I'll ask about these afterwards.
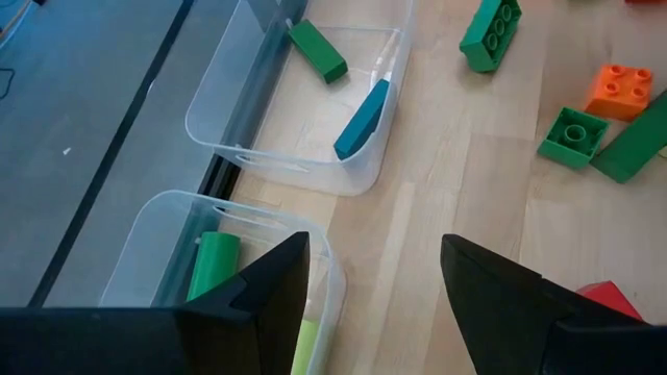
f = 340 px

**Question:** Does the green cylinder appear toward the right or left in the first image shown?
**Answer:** left

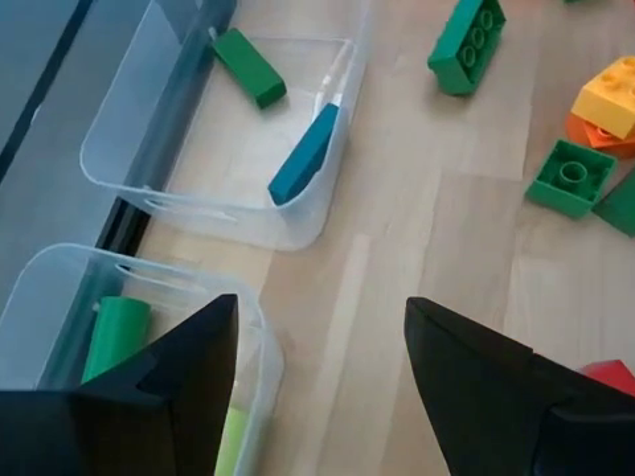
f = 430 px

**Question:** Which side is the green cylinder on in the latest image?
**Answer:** left

